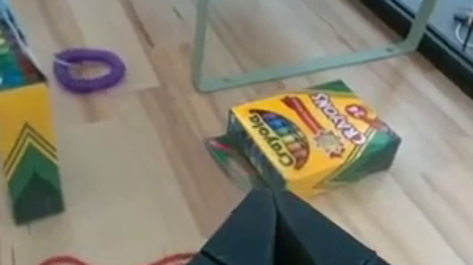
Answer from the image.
The purple coil seen at <72, 57> is roughly 5.2cm across.
The estimated width of the box seen at <314, 140> is 10.1cm.
Of the two, the box seen at <314, 140> and the purple coil seen at <72, 57>, the farther is the purple coil.
A straight line from the purple coil seen at <72, 57> to the box seen at <314, 140> would be 19.9cm long.
